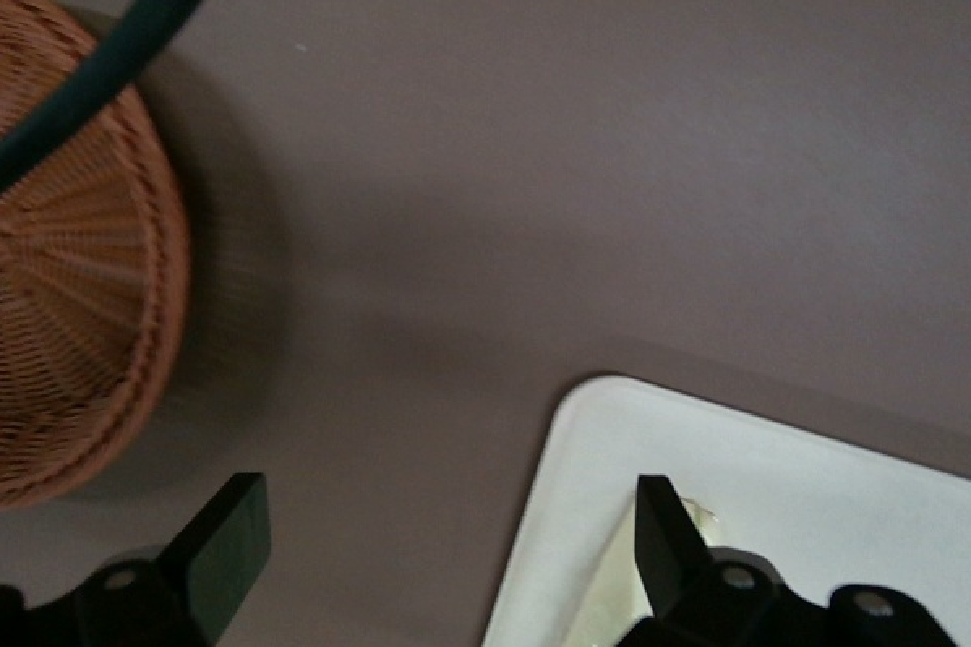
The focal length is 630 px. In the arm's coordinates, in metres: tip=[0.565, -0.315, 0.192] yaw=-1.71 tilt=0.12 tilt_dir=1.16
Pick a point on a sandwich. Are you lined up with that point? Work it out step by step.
Sandwich: pixel (602, 605)
Going straight down, the gripper lands at: (519, 329)
Offset right in the image ≈ 0.046 m
Offset up in the image ≈ -0.165 m
Image right, in the arm's axes = (cos(yaw), sin(yaw)) = (cos(-1.71), sin(-1.71)) = (-0.139, -0.990)
Image up, in the arm's axes = (-sin(yaw), cos(yaw)) = (0.990, -0.139)
Move = offset right × image right + offset up × image up = 0.046 × (-0.139, -0.990) + (-0.165) × (0.990, -0.139) = (-0.170, -0.023) m
Target = tip + move = (0.565, -0.315) + (-0.170, -0.023) = (0.395, -0.338) m
Length of the move = √((-0.170)² + (-0.023)²) = 0.172 m
Lined up (within 0.02 m)? 0.172 ≥ 0.02, so no
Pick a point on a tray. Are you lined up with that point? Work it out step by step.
Tray: pixel (791, 485)
Going straight down, the gripper lands at: (519, 329)
Offset right in the image ≈ 0.150 m
Offset up in the image ≈ -0.087 m
Image right, in the arm's axes = (cos(yaw), sin(yaw)) = (cos(-1.71), sin(-1.71)) = (-0.139, -0.990)
Image up, in the arm's axes = (-sin(yaw), cos(yaw)) = (0.990, -0.139)
Move = offset right × image right + offset up × image up = 0.150 × (-0.139, -0.990) + (-0.087) × (0.990, -0.139) = (-0.107, -0.136) m
Target = tip + move = (0.565, -0.315) + (-0.107, -0.136) = (0.458, -0.451) m
Length of the move = √((-0.107)² + (-0.136)²) = 0.173 m
Lined up (within 0.02 m)? 0.173 ≥ 0.02, so no
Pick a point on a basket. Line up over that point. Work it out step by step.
Basket: pixel (62, 321)
Going straight down, the gripper lands at: (519, 329)
Offset right in the image ≈ -0.261 m
Offset up in the image ≈ 0.006 m
Image right, in the arm's axes = (cos(yaw), sin(yaw)) = (cos(-1.71), sin(-1.71)) = (-0.139, -0.990)
Image up, in the arm's axes = (-sin(yaw), cos(yaw)) = (0.990, -0.139)
Move = offset right × image right + offset up × image up = -0.261 × (-0.139, -0.990) + 0.006 × (0.990, -0.139) = (0.042, 0.258) m
Target = tip + move = (0.565, -0.315) + (0.042, 0.258) = (0.607, -0.057) m
Length of the move = √(0.042² + 0.258²) = 0.261 m
Lined up to begin with (within 0.02 m)? 0.261 ≥ 0.02, so no
